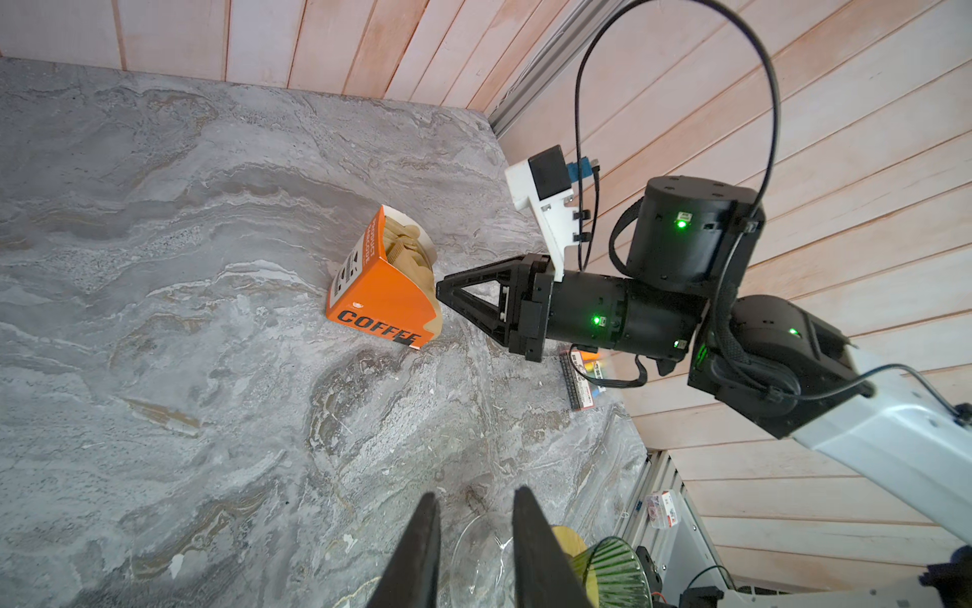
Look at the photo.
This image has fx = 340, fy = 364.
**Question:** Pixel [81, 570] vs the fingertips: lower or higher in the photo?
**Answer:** Lower

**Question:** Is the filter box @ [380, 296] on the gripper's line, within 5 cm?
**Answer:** No

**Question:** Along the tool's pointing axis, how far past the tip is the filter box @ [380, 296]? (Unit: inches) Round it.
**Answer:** 9 in

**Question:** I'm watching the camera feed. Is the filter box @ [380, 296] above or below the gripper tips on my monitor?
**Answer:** Above

